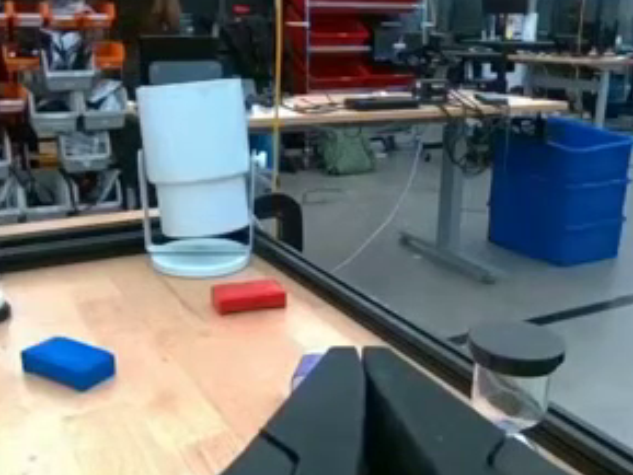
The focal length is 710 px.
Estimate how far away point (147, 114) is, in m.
0.684
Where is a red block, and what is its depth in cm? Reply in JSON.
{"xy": [257, 294], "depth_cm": 63.1}
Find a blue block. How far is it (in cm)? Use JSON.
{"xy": [62, 360], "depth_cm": 50.4}
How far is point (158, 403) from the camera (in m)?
0.480
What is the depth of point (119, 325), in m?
0.601
